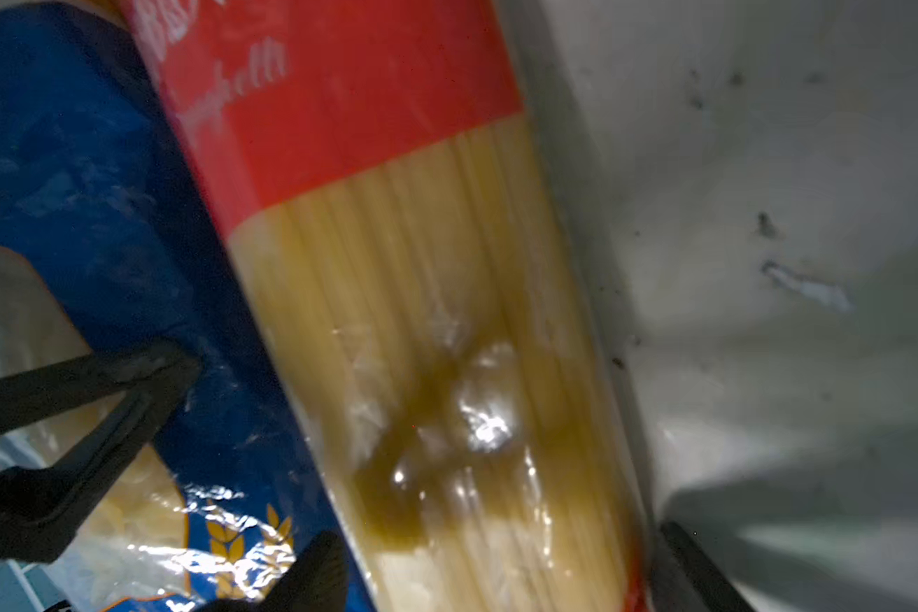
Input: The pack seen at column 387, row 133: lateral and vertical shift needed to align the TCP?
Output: 0.5 inches left; 2.9 inches up
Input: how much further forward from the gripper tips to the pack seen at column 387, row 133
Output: roughly 0.3 inches
